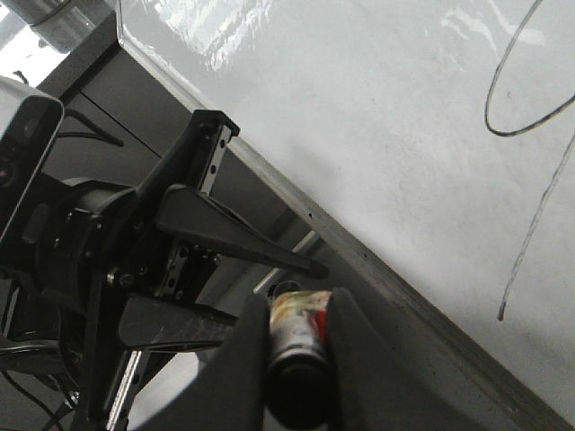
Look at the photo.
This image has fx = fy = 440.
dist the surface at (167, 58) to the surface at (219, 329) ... 46 cm.
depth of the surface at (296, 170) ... 35 cm.
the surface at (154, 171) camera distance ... 21 cm.
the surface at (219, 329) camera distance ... 18 cm.
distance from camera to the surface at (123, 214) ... 19 cm.
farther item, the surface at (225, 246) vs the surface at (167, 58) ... The surface at (167, 58).
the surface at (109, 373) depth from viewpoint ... 19 cm.
